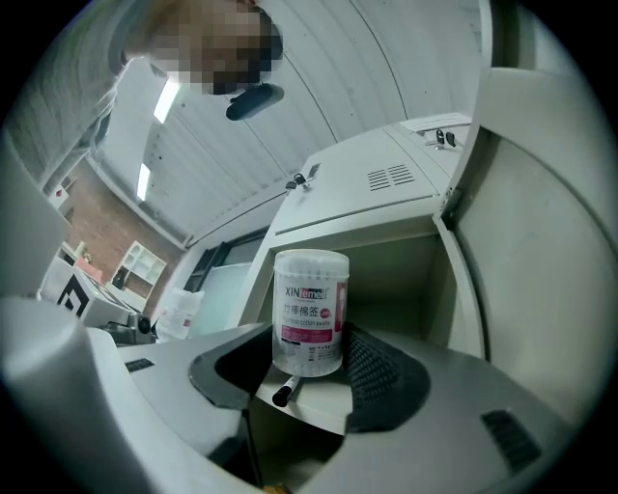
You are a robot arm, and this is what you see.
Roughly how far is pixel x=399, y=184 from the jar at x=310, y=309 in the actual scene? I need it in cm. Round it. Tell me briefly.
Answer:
As the crow flies, pixel x=399, y=184 to the jar at x=310, y=309 is 21 cm.
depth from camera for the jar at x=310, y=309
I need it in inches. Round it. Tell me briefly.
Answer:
The camera sees the jar at x=310, y=309 at a depth of 3 in.
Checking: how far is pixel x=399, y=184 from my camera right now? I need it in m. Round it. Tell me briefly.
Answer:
Pixel x=399, y=184 appears at a camera distance of 0.18 m.
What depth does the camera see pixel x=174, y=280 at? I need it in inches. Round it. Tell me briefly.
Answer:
Relative to the camera, pixel x=174, y=280 sits at a depth of 107 in.
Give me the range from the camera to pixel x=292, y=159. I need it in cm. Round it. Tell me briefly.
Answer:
The distance from the camera to pixel x=292, y=159 is 157 cm.
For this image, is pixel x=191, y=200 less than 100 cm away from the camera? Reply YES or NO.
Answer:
NO
